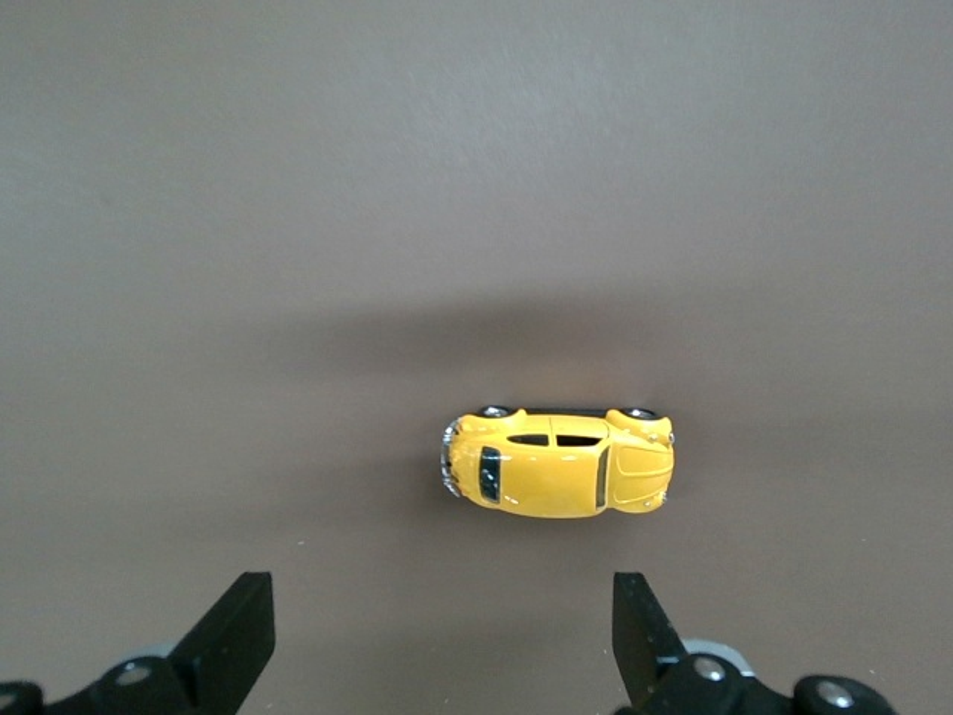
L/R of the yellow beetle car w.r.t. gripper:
right
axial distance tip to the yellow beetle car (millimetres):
90
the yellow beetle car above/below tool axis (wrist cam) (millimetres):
up by 11
